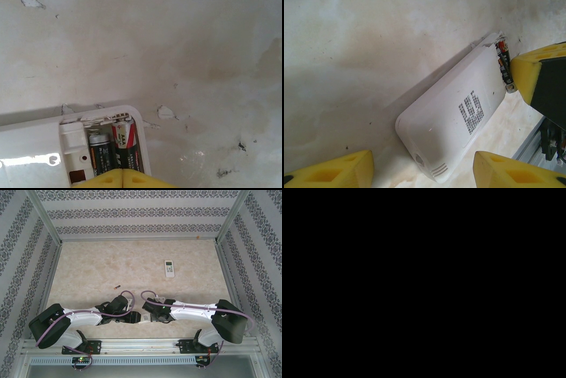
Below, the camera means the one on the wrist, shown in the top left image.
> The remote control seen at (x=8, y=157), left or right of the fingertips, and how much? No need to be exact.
5 cm left.
